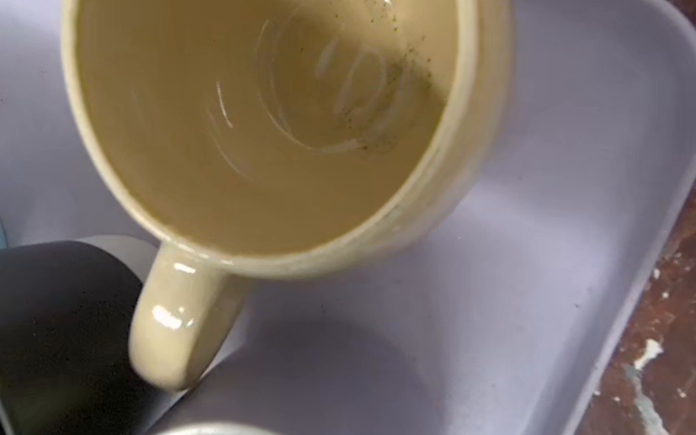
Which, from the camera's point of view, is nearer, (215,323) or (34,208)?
(215,323)

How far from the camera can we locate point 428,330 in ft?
0.656

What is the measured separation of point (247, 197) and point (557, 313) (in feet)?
0.361

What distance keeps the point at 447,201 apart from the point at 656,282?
0.101m

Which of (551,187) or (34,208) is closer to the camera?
(551,187)

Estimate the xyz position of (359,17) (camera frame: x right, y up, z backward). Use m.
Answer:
(0.003, 0.058, -0.173)

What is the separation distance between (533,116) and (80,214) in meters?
0.171

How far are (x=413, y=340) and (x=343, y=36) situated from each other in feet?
0.322

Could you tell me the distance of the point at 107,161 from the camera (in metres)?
0.117

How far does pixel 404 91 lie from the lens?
6.89 inches

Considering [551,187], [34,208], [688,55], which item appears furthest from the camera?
[34,208]

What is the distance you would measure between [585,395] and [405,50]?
0.111m

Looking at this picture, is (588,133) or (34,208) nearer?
(588,133)

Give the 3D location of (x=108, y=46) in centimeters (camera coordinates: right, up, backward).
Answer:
(-5.4, 3.6, -12.1)

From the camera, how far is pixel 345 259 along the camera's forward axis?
0.370 ft

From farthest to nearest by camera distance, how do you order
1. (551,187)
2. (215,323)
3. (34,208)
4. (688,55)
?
(34,208) > (551,187) > (688,55) > (215,323)

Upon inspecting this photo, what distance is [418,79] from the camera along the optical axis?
173mm

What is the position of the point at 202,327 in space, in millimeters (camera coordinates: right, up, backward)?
(-35, -24, -133)

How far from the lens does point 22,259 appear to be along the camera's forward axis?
0.505 feet

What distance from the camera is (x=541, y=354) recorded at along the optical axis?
0.194 metres

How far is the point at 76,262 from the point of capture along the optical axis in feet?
0.546

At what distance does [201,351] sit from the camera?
0.141 m

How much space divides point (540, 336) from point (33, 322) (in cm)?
14.9
